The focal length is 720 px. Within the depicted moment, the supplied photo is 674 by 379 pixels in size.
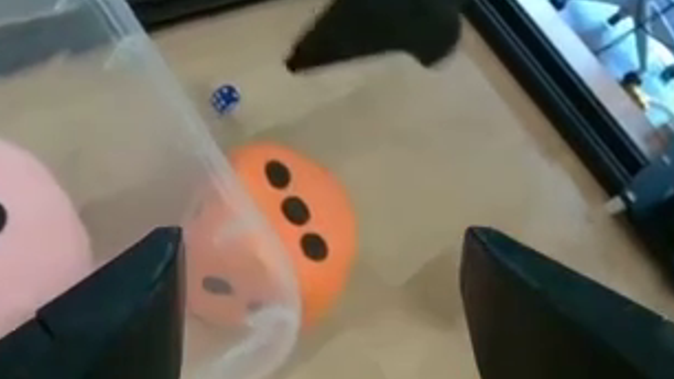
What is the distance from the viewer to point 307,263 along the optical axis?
0.368 metres

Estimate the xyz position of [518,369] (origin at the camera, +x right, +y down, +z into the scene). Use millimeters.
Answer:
(22, 22, 93)

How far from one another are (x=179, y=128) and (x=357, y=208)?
0.857ft

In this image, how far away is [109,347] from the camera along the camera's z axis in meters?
0.068

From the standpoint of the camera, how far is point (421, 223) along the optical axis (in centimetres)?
55.8

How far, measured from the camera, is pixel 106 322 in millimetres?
73

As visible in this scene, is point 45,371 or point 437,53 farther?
point 437,53

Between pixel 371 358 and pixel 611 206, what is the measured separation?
0.357 metres

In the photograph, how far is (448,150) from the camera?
625 millimetres

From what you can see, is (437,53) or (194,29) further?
(194,29)

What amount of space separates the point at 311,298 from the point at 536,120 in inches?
17.43

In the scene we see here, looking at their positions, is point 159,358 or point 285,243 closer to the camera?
point 159,358

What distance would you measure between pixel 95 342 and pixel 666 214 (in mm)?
720

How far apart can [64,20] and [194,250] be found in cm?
13.7

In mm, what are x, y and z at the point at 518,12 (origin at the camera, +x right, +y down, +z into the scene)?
(195, -194, 793)

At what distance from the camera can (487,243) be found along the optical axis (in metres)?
0.103

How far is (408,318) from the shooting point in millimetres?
504

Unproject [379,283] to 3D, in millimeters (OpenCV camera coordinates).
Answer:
(27, 64, 504)

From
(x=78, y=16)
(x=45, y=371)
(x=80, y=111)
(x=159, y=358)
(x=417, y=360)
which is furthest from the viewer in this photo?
(x=417, y=360)

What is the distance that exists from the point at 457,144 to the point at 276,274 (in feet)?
1.291

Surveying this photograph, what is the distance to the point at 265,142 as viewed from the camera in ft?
1.653

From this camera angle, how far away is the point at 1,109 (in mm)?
392

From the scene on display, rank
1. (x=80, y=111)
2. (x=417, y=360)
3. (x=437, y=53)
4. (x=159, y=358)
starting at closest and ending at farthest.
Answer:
1. (x=159, y=358)
2. (x=437, y=53)
3. (x=80, y=111)
4. (x=417, y=360)
